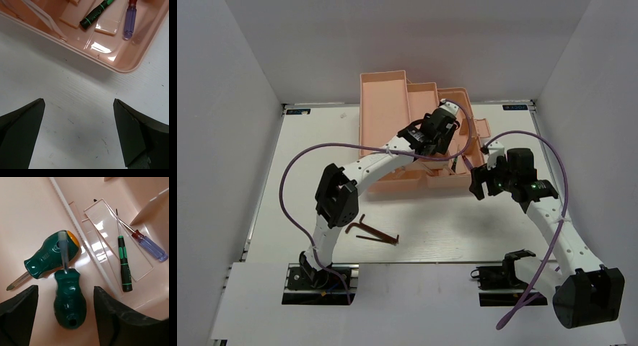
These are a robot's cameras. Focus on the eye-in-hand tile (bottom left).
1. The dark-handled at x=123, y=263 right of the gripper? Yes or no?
yes
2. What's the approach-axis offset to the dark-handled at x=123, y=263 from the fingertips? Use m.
0.109
